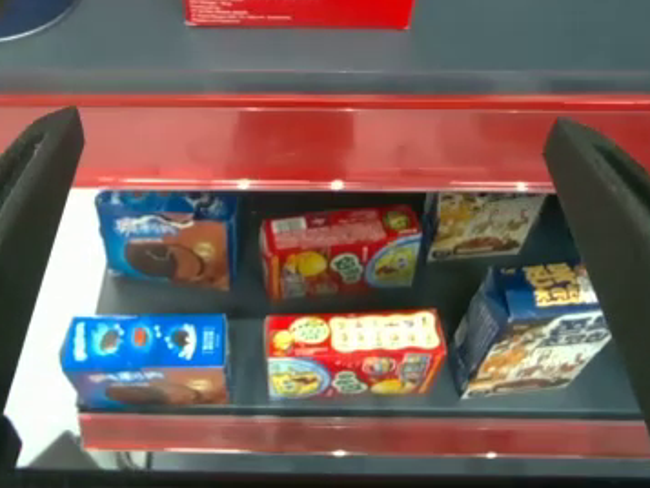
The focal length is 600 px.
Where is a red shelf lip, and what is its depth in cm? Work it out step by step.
Location: (412, 144)
Edge pixels: (325, 95), (325, 188)
Apparent size = 188 - 95 = 93 px
Physical size ≈ 4.0 cm
Depth = focal length × physical size / apparent size = 600 × 4.0 / 93 = 25.8 cm
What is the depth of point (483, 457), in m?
0.572
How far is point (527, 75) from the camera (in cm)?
24.2
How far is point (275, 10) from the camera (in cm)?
25.7
